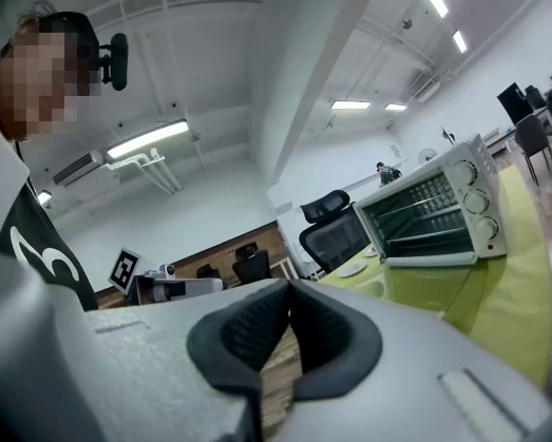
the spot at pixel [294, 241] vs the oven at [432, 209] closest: oven at [432, 209]
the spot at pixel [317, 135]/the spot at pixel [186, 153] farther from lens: spot at pixel [317, 135]
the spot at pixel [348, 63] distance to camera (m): 2.02
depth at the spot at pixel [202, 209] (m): 3.14
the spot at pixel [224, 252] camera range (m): 3.14
